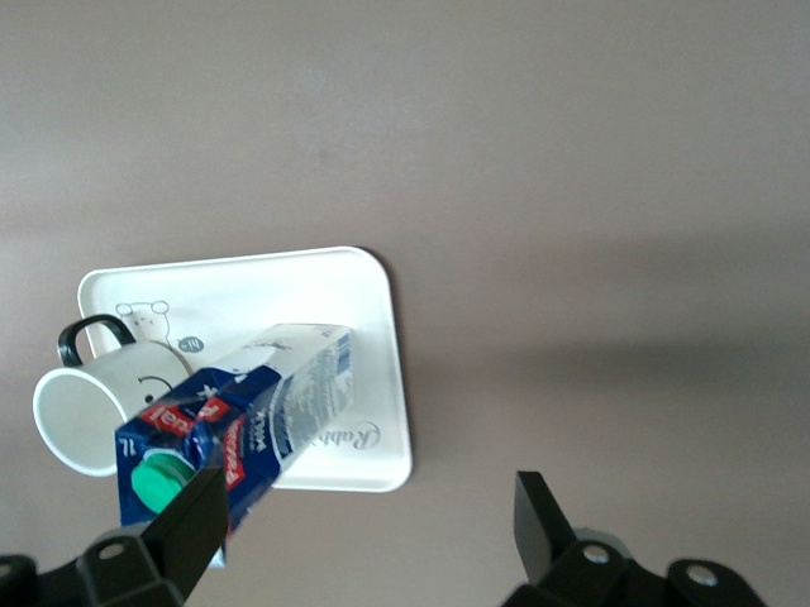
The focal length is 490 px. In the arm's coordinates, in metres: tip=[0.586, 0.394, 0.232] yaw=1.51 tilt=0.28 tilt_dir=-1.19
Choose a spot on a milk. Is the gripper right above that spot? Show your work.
Milk: pixel (242, 424)
Where the gripper would land: (465, 312)
Offset right in the image: about -0.104 m
Offset up in the image: about -0.030 m
Image right, in the arm's axes = (cos(yaw), sin(yaw)) = (cos(1.51), sin(1.51)) = (0.061, 0.998)
Image up, in the arm's axes = (-sin(yaw), cos(yaw)) = (-0.998, 0.061)
Move = offset right * image right + offset up * image up = -0.104 * (0.061, 0.998) + (-0.030) * (-0.998, 0.061) = (0.024, -0.106) m
Target = tip + move = (0.586, 0.394) + (0.024, -0.106) = (0.610, 0.288) m
Distance to move = sqrt(0.024^2 + (-0.106)^2) = 0.109 m
Lined up (within 0.02 m)? 0.109 >= 0.02, so no
